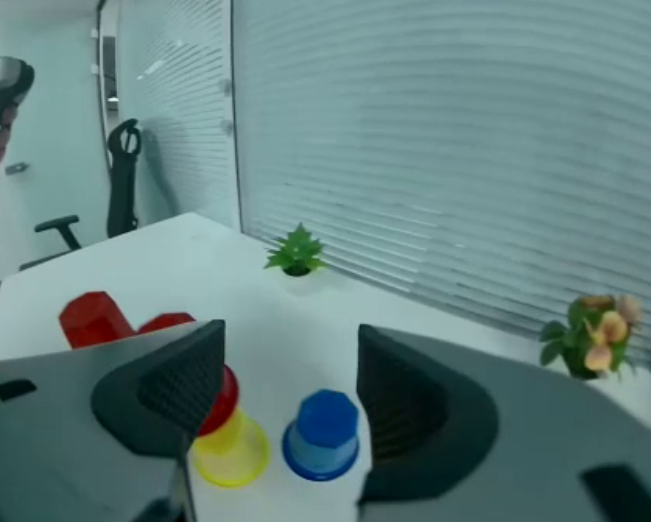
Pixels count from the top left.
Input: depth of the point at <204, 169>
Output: roughly 0.604 m
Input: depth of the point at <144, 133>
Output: roughly 0.766 m
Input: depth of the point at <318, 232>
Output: roughly 0.485 m
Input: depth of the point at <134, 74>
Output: roughly 0.638 m
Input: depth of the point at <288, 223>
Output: roughly 0.518 m
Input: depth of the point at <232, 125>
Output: roughly 0.451 m
